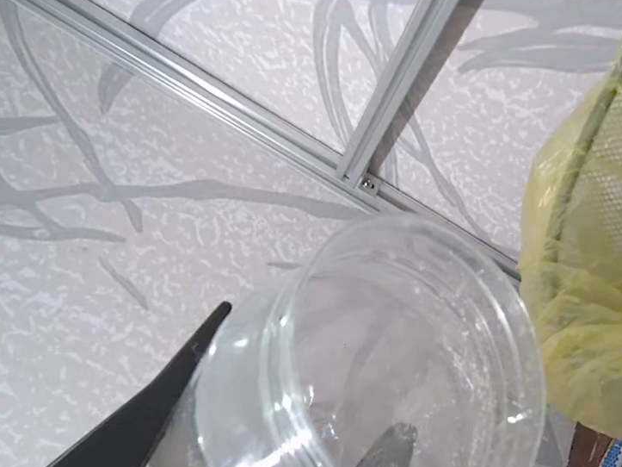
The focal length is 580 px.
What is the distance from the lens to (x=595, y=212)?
304 mm

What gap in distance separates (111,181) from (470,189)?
0.431 meters

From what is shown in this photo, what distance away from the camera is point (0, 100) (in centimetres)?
75.7

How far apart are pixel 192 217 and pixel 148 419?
60.6 centimetres

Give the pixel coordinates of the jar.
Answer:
(379, 396)

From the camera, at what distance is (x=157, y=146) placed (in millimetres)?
778

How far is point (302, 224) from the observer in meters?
0.782

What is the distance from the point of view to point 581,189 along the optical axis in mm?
311

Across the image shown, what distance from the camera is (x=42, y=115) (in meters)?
0.761

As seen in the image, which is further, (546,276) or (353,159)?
(353,159)

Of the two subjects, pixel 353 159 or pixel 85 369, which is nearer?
pixel 85 369

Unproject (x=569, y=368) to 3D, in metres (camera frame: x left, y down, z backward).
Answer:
(-0.099, 0.048, -0.207)

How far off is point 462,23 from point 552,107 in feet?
0.395

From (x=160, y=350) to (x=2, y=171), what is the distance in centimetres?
25.1

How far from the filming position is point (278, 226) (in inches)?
30.42

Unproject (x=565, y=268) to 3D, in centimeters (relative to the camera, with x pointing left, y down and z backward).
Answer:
(-12.4, 1.5, -26.8)

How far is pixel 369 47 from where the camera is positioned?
0.649 metres

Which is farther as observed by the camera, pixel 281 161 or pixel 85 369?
pixel 281 161
